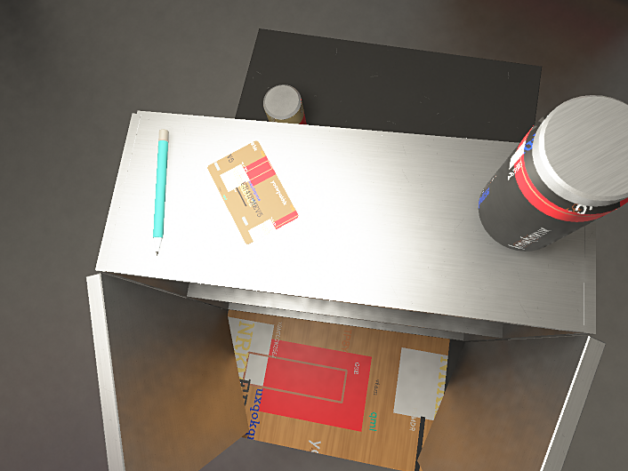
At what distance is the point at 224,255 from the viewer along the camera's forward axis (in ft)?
1.416

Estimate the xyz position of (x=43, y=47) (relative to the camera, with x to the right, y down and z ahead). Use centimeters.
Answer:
(-99.2, -68.9, 176.2)

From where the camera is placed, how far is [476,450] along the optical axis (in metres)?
0.538

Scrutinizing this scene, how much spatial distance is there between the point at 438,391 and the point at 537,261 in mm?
475

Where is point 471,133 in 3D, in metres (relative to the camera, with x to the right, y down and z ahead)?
(0.296, -0.191, 0.916)

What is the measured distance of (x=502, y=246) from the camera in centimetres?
41.4

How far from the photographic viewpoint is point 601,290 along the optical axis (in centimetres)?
141.8

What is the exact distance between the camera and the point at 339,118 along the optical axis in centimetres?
94.4

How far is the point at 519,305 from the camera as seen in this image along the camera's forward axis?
0.402 metres

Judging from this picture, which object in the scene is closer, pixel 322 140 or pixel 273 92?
pixel 322 140

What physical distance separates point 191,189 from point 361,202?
156mm

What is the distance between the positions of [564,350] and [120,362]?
15.36 inches

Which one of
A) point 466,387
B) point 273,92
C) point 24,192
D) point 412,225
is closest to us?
point 412,225

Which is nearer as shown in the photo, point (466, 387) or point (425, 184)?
point (425, 184)

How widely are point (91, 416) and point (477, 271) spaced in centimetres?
140.9

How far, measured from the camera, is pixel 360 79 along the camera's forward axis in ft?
3.148

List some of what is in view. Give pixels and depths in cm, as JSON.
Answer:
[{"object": "can", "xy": [284, 105], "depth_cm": 82.6}, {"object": "pen", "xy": [160, 188], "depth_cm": 44.1}, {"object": "card", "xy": [253, 192], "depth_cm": 44.2}, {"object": "jar", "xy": [568, 172], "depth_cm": 28.0}]

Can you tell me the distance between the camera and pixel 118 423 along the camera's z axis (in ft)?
1.336
